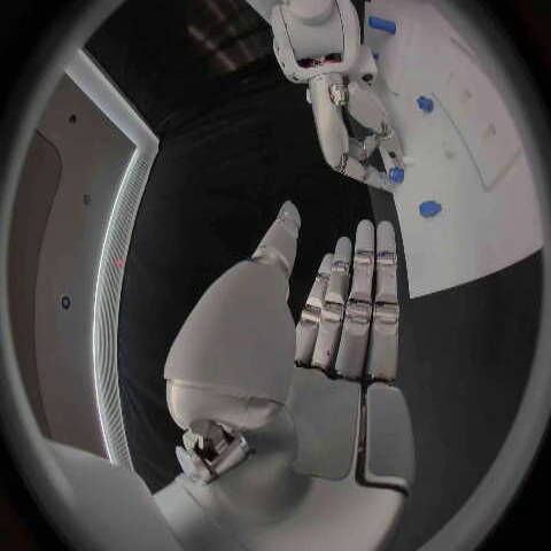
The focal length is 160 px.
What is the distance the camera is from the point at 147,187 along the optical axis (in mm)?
1145

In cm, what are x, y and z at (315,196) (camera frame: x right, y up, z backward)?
(17.4, 29.9, -70.7)

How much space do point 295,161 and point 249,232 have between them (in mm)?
405

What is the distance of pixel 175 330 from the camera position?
0.754 m

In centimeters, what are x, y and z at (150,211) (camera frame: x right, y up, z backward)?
(-109.1, 42.9, -103.2)

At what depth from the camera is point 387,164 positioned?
0.767 ft

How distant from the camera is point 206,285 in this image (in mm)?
761

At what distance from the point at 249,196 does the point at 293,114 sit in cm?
60.2

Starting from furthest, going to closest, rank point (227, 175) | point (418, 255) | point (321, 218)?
point (227, 175)
point (321, 218)
point (418, 255)

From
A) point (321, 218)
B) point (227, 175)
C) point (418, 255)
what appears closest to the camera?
point (418, 255)

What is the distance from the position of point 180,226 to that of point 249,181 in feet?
1.675

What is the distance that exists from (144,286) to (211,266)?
635 millimetres

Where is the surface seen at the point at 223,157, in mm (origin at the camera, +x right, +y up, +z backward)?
(-379, 638, -920)

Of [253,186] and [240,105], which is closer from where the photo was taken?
[253,186]

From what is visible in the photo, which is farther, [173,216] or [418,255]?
[173,216]

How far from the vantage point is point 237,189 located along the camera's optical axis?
0.829 m

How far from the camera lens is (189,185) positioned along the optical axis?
3.124ft

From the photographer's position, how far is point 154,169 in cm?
118.6

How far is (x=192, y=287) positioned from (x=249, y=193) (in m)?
0.518

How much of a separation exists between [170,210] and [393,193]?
126.8 cm

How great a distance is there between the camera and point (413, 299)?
198 millimetres

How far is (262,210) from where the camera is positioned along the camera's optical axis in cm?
76.3
